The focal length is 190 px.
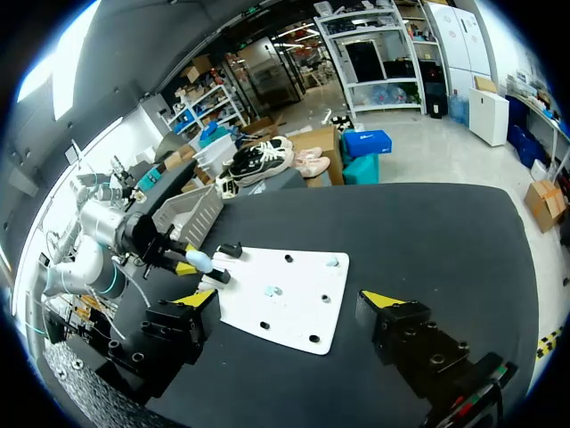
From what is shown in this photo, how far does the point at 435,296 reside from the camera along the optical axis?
18.7 centimetres

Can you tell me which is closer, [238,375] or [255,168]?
[238,375]

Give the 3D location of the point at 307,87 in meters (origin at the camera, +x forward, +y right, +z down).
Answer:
(4.794, 0.591, -4.301)

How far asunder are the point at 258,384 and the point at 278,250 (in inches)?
9.51

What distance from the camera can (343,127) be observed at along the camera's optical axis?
56.41 inches

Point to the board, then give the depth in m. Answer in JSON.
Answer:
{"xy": [294, 308], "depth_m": 0.260}

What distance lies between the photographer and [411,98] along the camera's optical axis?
188.7 cm

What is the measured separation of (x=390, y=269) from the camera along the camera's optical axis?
0.245m

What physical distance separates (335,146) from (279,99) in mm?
4444

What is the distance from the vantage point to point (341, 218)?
0.348m

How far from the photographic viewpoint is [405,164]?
1.437m

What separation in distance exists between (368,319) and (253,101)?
158.45 inches

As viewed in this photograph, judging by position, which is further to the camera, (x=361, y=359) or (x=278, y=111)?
(x=278, y=111)

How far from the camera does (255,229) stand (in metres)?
0.429

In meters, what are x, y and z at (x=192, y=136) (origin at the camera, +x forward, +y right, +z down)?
(3.868, -2.386, -2.160)

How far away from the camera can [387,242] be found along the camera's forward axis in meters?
0.275

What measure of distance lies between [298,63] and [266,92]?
1510mm

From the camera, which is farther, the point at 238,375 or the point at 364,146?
the point at 364,146
